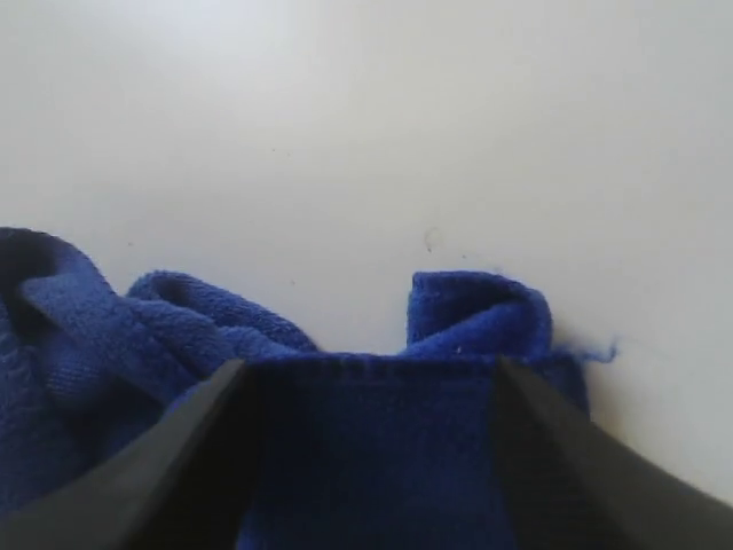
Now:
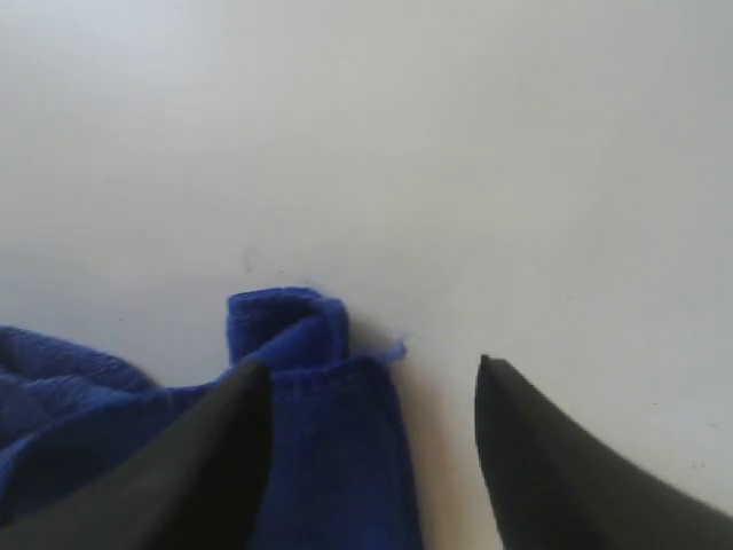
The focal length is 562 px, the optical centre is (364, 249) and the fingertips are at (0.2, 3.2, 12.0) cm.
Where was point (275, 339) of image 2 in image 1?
[466, 321]
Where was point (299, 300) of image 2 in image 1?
[498, 286]
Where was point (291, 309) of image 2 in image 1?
[488, 294]
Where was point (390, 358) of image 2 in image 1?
[590, 358]
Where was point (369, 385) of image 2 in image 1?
[566, 383]
